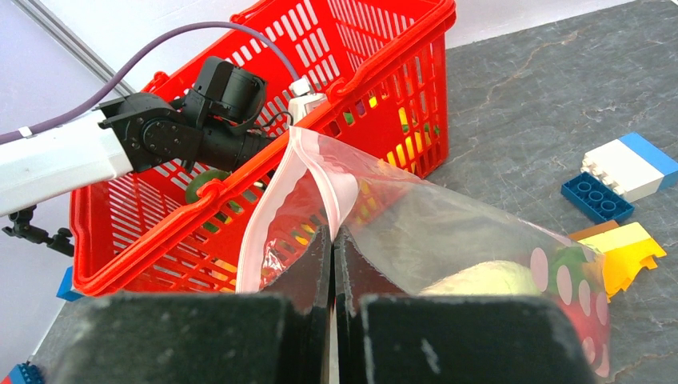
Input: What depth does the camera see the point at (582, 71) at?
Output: 509 millimetres
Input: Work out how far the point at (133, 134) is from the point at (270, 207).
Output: 209 millimetres
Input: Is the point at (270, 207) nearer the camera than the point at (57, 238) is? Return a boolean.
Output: True
